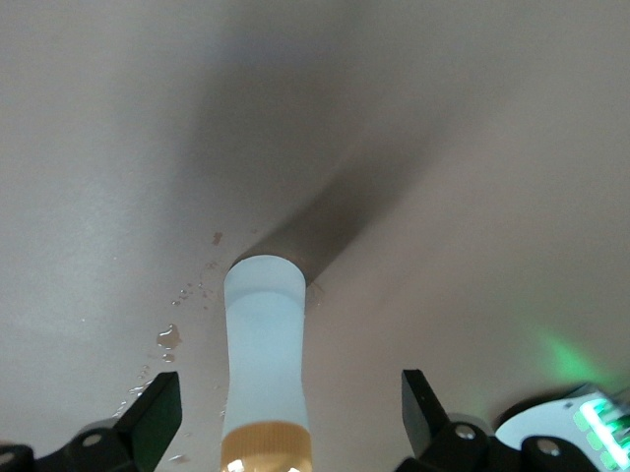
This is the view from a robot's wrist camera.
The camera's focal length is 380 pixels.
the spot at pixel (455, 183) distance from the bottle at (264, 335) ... 18.5 centimeters
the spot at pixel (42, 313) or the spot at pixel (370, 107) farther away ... The spot at pixel (42, 313)
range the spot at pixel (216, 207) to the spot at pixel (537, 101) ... 24.2 centimeters
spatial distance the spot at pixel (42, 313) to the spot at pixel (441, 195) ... 36.0 centimeters
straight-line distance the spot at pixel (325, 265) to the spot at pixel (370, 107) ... 14.2 centimeters
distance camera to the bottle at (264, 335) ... 26.1 centimeters
